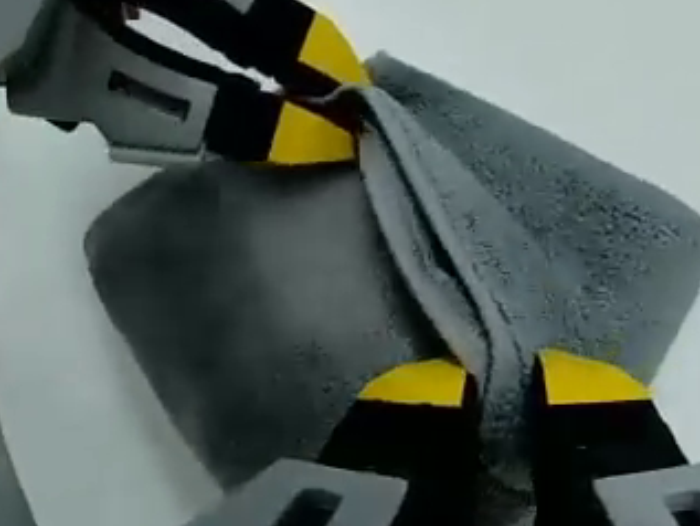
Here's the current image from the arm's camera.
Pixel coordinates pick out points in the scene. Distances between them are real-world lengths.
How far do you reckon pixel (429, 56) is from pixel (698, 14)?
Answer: 146 millimetres.
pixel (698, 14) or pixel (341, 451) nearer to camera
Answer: Pixel (341, 451).
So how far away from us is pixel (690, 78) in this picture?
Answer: 154 millimetres.
